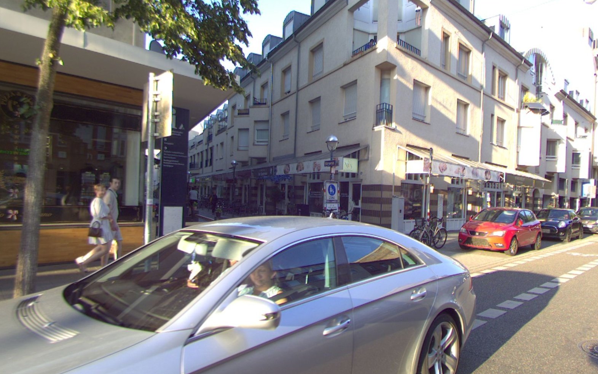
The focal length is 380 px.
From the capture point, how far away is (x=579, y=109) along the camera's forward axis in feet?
112

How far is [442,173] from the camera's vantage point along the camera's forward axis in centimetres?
1652

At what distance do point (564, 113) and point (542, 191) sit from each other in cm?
809

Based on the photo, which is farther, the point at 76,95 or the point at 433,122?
the point at 433,122

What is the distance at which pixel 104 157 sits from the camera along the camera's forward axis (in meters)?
14.7

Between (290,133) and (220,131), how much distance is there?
57.8 feet

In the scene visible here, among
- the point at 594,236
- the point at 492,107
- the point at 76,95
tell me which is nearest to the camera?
the point at 76,95

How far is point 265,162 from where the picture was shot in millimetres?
25014

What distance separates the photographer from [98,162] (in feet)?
55.0

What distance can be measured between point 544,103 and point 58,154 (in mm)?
31101

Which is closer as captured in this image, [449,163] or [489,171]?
[449,163]

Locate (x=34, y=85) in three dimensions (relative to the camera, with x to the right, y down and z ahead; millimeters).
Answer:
(-4954, -1824, 7414)

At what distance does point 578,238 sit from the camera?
54.6 ft

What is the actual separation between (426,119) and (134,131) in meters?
12.6

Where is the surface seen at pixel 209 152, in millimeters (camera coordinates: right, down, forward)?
(-10186, -3731, 43821)

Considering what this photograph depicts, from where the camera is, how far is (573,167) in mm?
33120

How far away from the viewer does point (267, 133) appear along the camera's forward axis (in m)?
26.9

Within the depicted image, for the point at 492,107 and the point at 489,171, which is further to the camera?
the point at 492,107

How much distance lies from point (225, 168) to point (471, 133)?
22.4 m

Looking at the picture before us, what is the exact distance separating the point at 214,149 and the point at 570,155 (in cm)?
3417

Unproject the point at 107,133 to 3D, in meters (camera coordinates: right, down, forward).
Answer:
(-4.43, -1.20, 9.07)

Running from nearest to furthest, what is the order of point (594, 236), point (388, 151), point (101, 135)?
point (101, 135)
point (388, 151)
point (594, 236)

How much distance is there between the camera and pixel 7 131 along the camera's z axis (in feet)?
50.7
